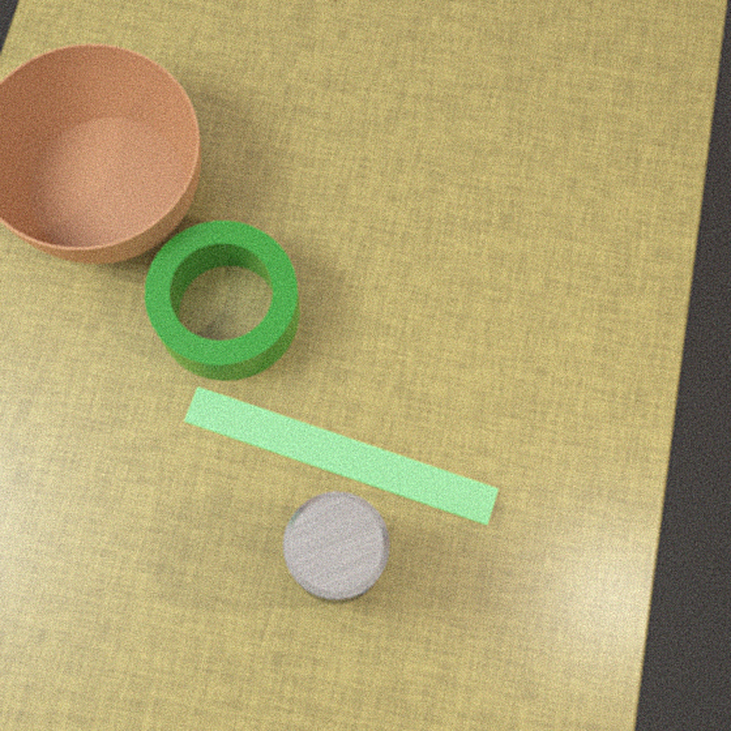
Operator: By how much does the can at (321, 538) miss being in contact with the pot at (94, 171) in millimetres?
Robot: 232
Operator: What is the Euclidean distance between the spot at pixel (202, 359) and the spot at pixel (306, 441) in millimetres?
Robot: 100
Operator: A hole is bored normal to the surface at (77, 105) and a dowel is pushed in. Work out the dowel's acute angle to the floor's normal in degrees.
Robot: 66
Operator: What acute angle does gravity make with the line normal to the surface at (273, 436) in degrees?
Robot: 0
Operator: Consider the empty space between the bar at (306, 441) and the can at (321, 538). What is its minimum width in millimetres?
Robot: 26
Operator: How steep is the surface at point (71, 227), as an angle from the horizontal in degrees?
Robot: 0
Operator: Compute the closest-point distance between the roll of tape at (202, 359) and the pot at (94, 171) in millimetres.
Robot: 7
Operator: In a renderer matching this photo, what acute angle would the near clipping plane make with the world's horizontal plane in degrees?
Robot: 15
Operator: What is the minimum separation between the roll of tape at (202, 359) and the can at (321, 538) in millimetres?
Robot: 120
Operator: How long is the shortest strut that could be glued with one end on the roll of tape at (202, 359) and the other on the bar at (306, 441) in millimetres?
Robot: 9
